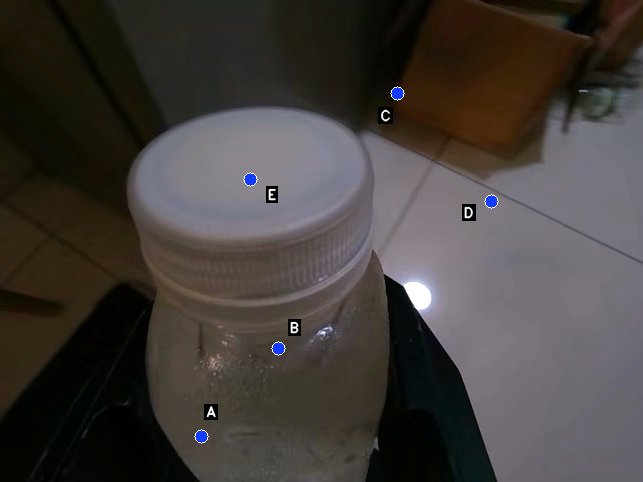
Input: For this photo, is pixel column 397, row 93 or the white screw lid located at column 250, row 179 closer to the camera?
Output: The white screw lid located at column 250, row 179, it seems.
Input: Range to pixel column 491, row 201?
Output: It's 86.0 centimetres away.
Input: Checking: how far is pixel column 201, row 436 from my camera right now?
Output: Looks like 6.9 centimetres.
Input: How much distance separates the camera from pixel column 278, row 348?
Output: 6.7 centimetres.
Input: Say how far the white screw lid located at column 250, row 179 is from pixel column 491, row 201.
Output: Around 88.3 centimetres, point to point.
